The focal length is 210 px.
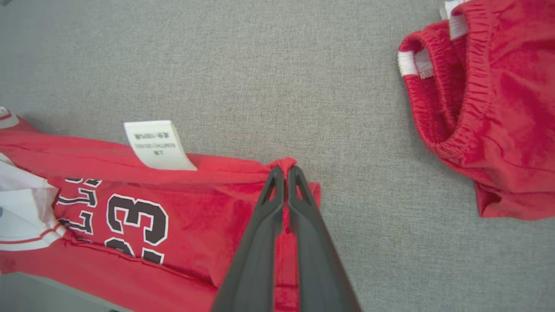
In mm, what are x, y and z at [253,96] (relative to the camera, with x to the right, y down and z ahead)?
(-22, -57, 208)

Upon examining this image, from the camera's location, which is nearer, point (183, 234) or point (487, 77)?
point (487, 77)

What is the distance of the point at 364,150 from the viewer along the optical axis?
0.182 m

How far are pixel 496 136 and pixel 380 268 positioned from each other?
126 millimetres

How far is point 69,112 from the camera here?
0.858 feet

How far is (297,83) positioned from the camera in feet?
0.661

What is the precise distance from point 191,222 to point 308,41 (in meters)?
0.208

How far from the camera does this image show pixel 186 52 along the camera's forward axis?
0.234 m

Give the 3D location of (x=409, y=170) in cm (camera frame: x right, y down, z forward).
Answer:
(10.9, 1.3, 17.3)

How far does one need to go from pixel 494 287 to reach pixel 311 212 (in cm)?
19.5

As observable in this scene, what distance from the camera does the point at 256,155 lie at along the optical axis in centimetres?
20.0

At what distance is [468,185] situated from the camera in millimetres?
164

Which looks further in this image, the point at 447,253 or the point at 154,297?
the point at 154,297

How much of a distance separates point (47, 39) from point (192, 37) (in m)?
0.268

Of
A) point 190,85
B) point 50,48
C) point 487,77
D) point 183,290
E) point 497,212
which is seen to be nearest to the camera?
point 487,77

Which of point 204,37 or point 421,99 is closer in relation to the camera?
point 421,99

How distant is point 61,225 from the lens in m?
0.234

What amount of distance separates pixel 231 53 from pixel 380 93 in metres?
0.152

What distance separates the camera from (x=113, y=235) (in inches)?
8.82

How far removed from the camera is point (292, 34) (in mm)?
212

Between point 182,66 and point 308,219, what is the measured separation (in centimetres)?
22.9

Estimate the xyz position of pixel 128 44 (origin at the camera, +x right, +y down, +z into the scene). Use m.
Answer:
(-0.181, -0.137, 0.256)

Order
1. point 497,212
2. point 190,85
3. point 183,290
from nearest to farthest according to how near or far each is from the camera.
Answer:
point 497,212 < point 183,290 < point 190,85
